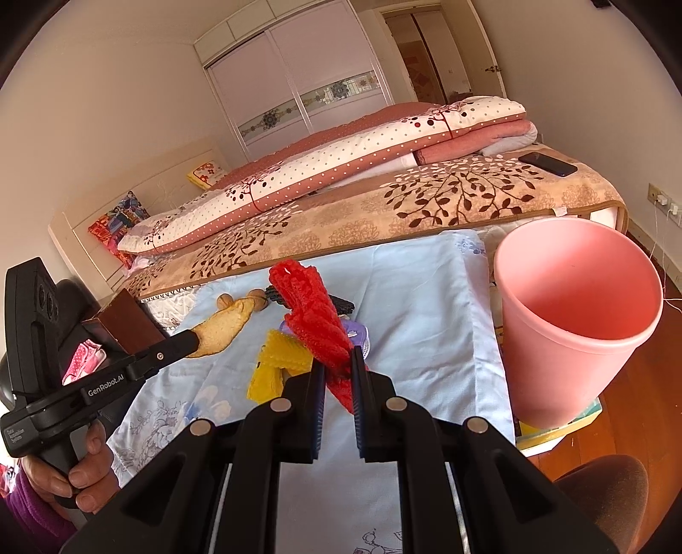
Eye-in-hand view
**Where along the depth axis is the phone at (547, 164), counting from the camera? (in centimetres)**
Around 39.4 cm

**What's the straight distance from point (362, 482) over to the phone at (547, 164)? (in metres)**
Around 0.657 m

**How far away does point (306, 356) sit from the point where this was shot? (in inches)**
Around 9.8 in

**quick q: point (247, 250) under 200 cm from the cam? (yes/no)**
Yes

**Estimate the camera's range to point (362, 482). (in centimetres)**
Around 16.0 cm

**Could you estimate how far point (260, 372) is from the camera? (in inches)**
Around 10.0 in

